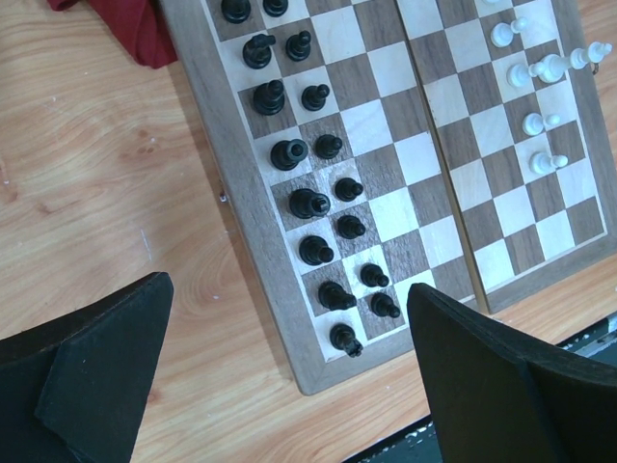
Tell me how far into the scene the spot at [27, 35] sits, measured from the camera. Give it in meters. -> 0.245 m.
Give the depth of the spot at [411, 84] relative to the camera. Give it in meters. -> 0.283 m.
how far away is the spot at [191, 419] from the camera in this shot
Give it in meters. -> 0.287 m.
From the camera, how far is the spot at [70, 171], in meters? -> 0.257 m.
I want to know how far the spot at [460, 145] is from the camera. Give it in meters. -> 0.296 m.
